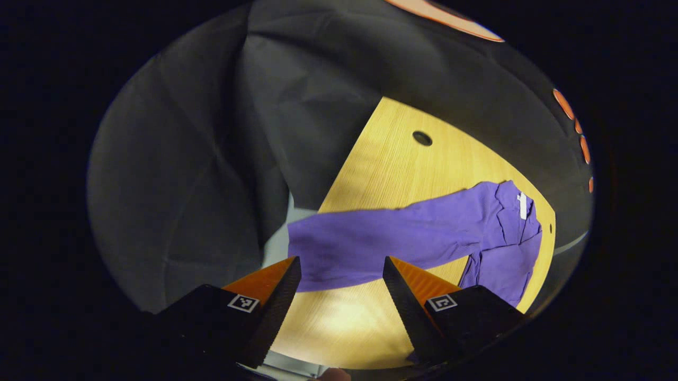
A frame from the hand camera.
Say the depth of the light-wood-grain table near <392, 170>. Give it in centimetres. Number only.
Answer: 30.1
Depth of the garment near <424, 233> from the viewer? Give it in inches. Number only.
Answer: 9.8
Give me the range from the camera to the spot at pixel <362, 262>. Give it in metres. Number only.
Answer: 0.225
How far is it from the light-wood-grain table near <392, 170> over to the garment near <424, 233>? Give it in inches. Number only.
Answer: 5.5
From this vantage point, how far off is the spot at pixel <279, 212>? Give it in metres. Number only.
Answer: 0.780
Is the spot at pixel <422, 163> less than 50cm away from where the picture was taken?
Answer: Yes.
